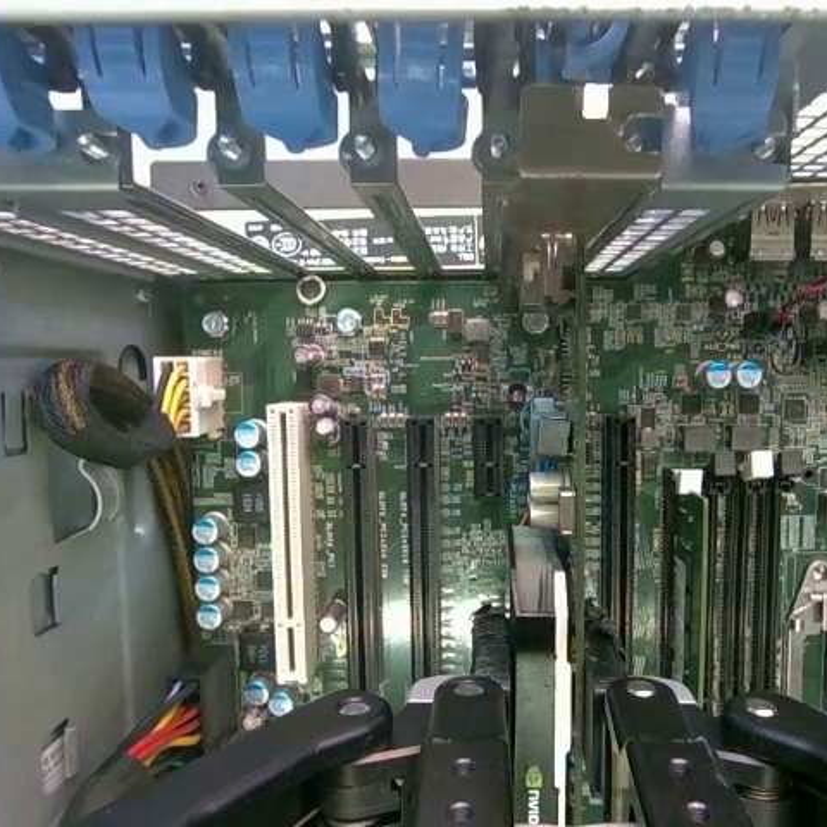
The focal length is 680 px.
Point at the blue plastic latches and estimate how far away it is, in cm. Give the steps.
Position in the image: (281, 78)
Edges: (238, 94), (330, 75)
Apparent size = sqrt((330 - 238)^2 + (94 - 75)^2) = 94 px
Real size: about 1.2 cm
Depth = focal length * real size / apparent size = 680 * 1.2 / 94 = 8.7 cm
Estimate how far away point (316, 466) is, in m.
0.214
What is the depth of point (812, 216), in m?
0.196
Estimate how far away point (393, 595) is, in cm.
21.8
